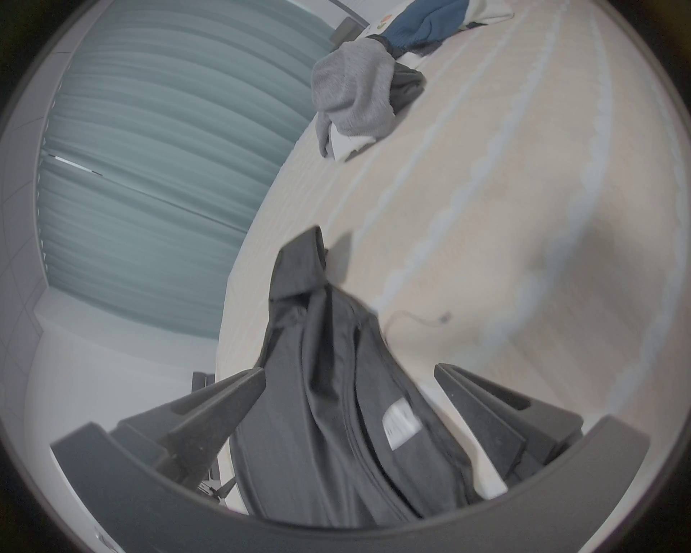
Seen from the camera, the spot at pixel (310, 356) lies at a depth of 16.1cm.
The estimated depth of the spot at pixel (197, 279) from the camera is 147.9cm.
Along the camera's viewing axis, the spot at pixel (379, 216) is 17.6cm out.
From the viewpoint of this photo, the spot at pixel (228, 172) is 108.4cm away.
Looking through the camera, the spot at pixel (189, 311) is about 166.3cm away.
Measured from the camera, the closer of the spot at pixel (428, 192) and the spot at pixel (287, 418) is the spot at pixel (428, 192).
